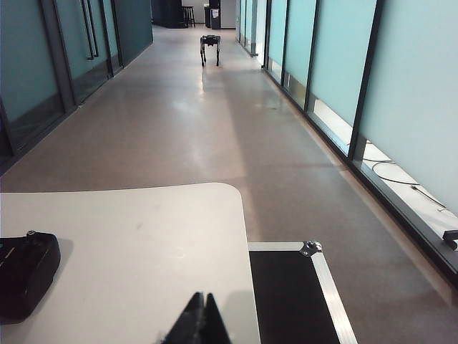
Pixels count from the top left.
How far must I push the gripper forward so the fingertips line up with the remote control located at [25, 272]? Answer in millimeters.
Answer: 176 millimeters
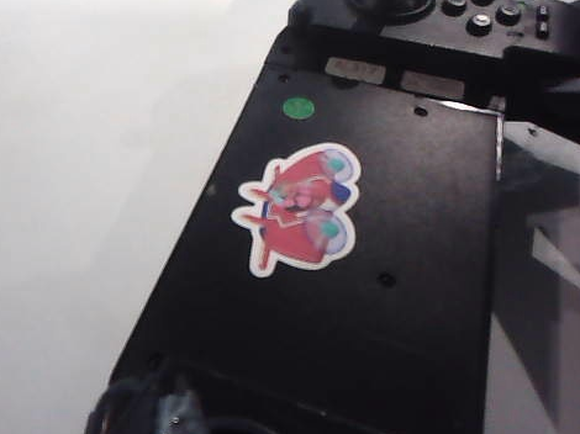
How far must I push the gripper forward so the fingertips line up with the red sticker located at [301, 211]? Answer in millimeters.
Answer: 68 millimeters
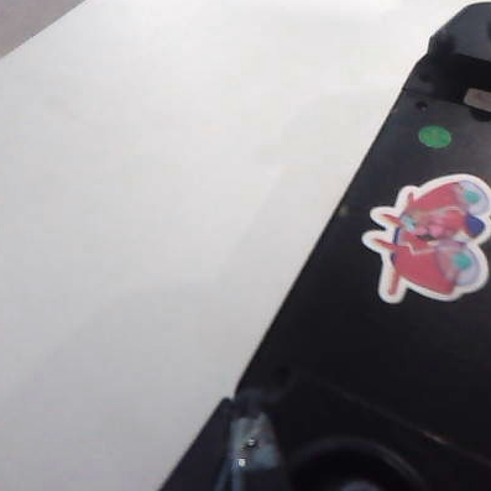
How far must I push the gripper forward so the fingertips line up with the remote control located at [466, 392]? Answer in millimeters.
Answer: 28 millimeters
